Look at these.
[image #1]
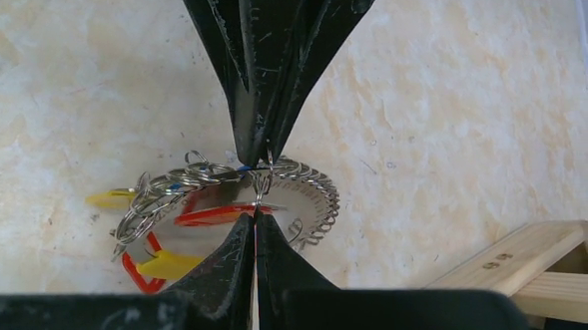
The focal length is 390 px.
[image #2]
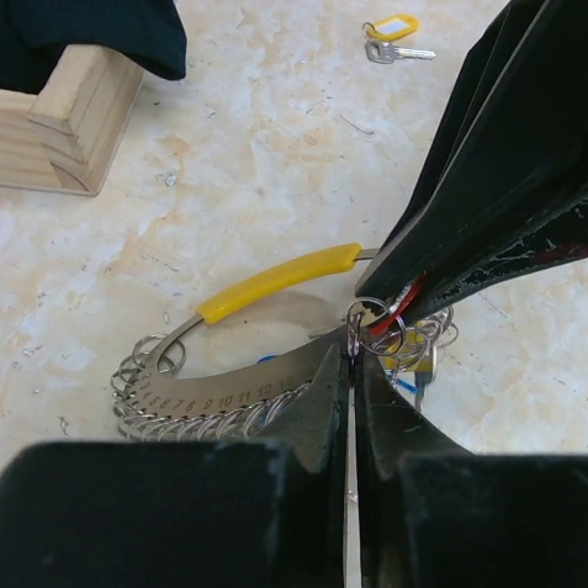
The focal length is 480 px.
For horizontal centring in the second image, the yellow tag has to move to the left.
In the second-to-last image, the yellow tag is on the left.
